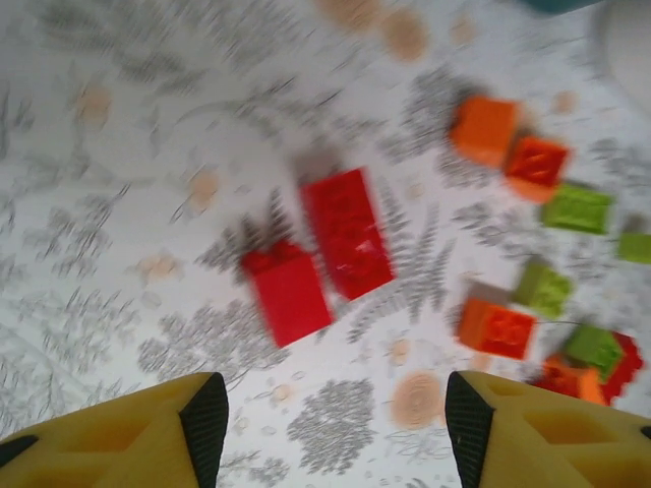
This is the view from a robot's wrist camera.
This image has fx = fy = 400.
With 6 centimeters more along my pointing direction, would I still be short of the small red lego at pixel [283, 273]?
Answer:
Yes
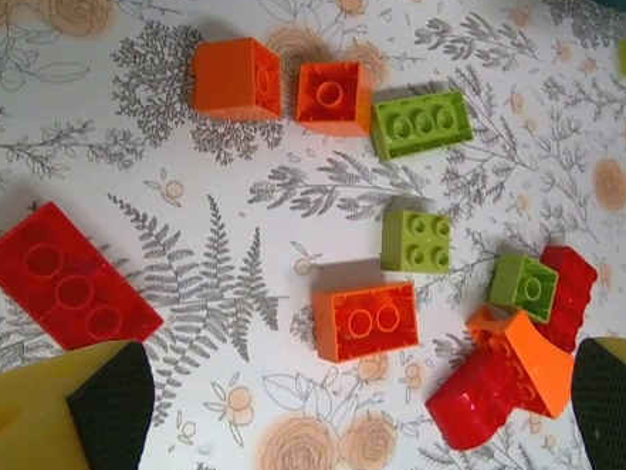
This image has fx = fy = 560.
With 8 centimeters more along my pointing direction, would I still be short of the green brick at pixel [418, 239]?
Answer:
Yes
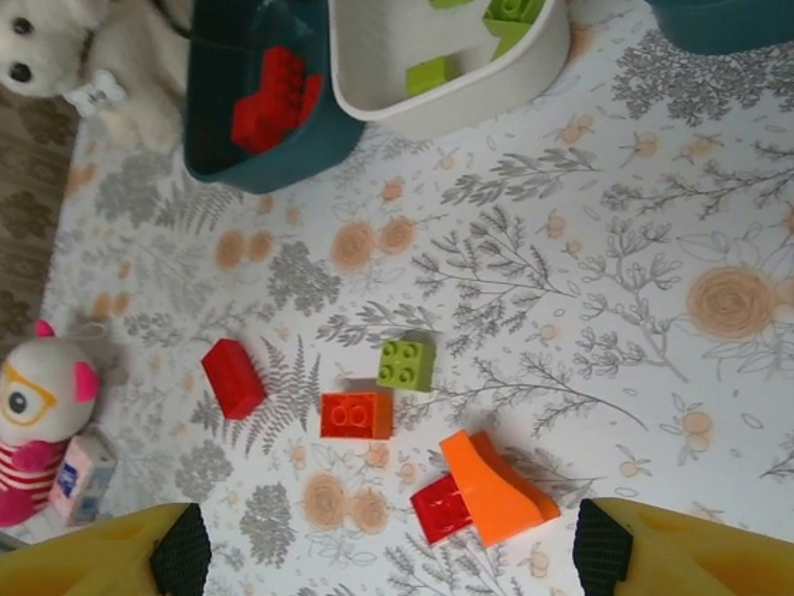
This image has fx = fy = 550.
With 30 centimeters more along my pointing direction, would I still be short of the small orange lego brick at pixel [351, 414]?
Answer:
No
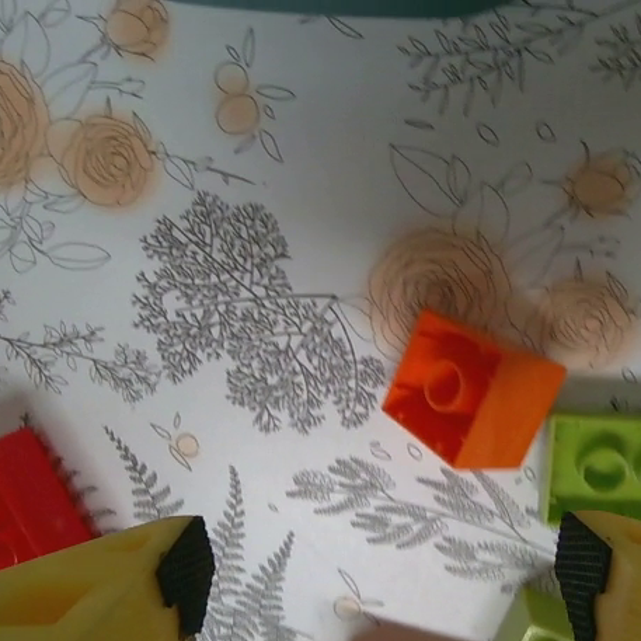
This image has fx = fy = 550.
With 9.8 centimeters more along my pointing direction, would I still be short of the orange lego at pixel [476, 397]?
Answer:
No
